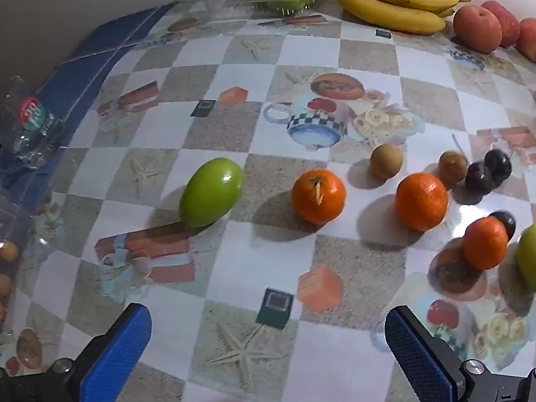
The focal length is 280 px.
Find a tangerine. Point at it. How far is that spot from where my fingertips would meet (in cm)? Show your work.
Where the fingertips would meet: pixel (265, 296), depth ≈ 13.1 cm
Tangerine: pixel (318, 192), depth ≈ 17.2 cm
Forward = object depth - fingertip depth = 17.2 - 13.1 = 4.1 cm
Right of the fingertips ≈ 3.3 cm
Down from the fingertips ≈ -5.3 cm
Straight-line distance = √(forward² + right² + down²) = √(4.1² + 3.3² + (-5.3)²) = 7.5 cm
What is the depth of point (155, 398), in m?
0.16
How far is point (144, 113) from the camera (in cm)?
27.7
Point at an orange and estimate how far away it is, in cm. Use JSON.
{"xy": [422, 199], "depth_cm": 15.9}
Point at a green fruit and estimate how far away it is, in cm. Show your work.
Position in the image: (213, 188)
Edges: (186, 224), (234, 162)
Apparent size = √((234 - 186)² + (224 - 162)²) = 78 px
True size ≈ 5.5 cm
Depth = focal length × true size / apparent size = 280 × 5.5 / 78 = 19.7 cm
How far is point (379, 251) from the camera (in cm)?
18.3
